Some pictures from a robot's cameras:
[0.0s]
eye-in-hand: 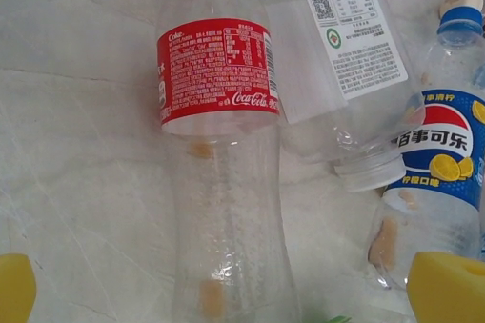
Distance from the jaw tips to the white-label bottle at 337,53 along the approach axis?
Close to 14.5 centimetres.

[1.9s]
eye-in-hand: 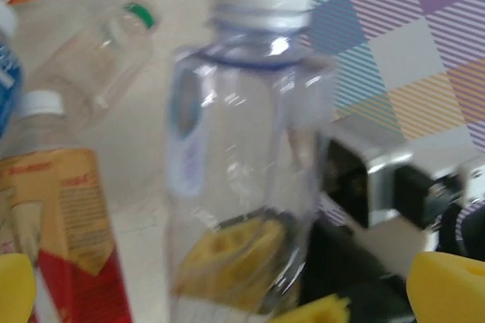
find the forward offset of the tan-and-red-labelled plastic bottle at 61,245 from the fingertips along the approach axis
9.1 centimetres.

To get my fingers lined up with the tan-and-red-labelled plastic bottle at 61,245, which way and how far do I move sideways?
Roughly 8.8 centimetres to the left for the tan-and-red-labelled plastic bottle at 61,245.

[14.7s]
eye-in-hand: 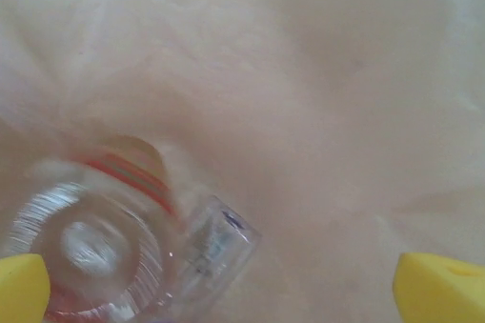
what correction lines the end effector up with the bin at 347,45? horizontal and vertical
Roughly 4.2 centimetres to the right and 4.4 centimetres up.

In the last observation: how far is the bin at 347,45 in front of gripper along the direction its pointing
Approx. 5.6 centimetres.

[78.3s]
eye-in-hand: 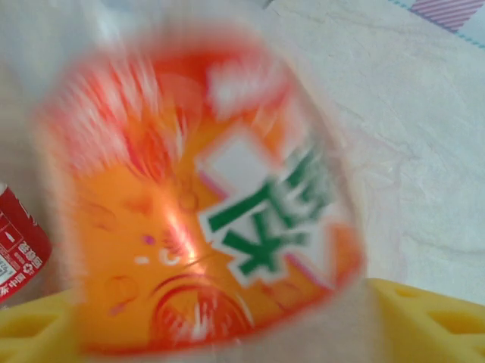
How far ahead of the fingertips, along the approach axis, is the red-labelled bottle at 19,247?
Looks like 6.4 centimetres.

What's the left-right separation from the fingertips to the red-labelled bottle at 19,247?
12.3 centimetres to the left, roughly.

